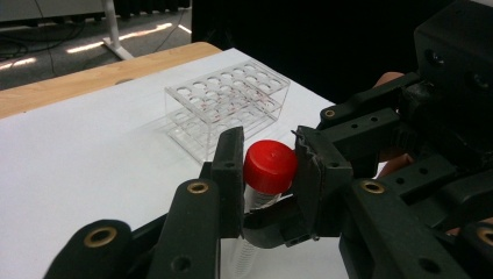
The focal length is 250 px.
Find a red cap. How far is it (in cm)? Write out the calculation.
Position in the image: (268, 169)
Opposite edges: (245, 162), (296, 172)
Apparent size = sqrt((296 - 245)^2 + (172 - 162)^2) = 52 px
True size ≈ 2.1 cm
Distance from the camera = focal length * true size / apparent size = 250 * 2.1 / 52 = 10.1 cm
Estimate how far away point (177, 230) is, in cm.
5.6
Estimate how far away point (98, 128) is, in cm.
32.9
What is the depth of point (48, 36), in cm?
165.5
